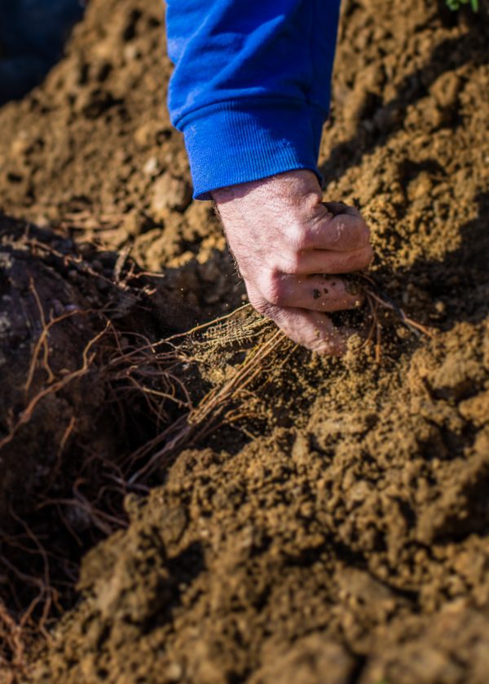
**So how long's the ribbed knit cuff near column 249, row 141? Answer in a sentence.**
The longest visible dimension of the ribbed knit cuff near column 249, row 141 is 3.5 inches.

